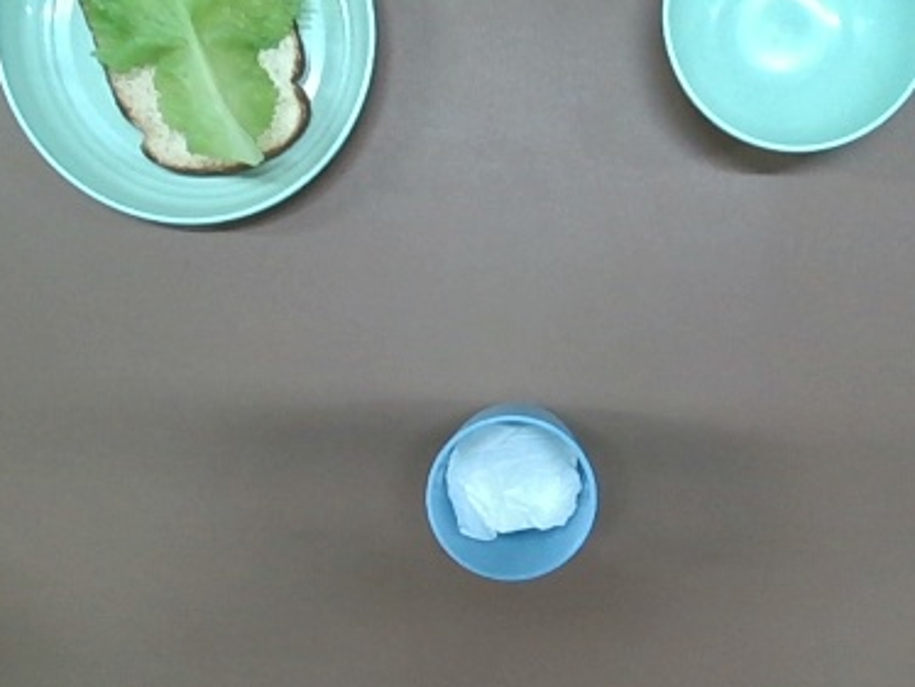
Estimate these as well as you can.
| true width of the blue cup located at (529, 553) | 8.5cm |
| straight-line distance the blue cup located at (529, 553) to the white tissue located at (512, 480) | 3.8cm |
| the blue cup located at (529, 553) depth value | 47.6cm |
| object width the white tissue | 6.4cm |
